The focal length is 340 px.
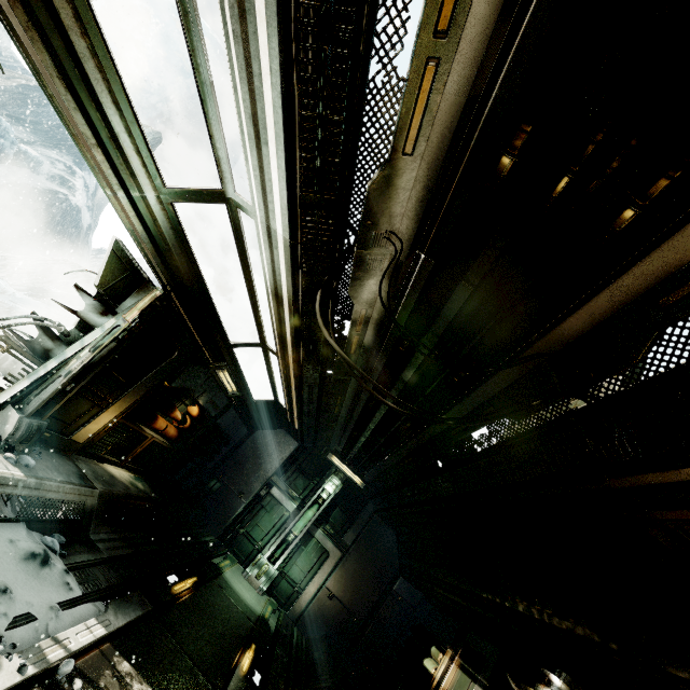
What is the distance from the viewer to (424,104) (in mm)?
2391

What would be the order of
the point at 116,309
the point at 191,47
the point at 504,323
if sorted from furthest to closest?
the point at 116,309 > the point at 504,323 > the point at 191,47

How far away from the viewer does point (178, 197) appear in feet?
12.5

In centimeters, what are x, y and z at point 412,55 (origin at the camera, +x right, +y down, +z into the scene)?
(42, -180, 215)

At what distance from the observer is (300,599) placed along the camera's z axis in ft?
35.8

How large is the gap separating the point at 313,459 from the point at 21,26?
40.7 feet

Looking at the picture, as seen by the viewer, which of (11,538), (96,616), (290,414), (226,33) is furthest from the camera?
(290,414)

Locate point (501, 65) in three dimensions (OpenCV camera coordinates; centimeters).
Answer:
(101, -180, 222)

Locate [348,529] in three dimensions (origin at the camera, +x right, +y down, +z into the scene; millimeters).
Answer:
(131, 6406, 11953)

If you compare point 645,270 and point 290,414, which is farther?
point 290,414

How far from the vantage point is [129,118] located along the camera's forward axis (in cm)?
304

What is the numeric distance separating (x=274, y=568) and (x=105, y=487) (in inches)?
275

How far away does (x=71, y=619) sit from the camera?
142 inches

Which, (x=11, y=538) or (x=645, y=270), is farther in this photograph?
(x=11, y=538)

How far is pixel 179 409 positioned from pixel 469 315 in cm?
729

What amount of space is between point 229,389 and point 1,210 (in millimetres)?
44396

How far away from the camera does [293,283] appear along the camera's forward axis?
4.26 meters

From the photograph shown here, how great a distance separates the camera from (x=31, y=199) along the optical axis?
1511 inches

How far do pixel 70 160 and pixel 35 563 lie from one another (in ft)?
212

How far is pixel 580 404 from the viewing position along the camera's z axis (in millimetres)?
4383

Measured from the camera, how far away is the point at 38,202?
38812mm

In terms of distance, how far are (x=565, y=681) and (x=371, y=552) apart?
30.1 feet

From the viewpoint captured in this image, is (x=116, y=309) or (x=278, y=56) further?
(x=116, y=309)
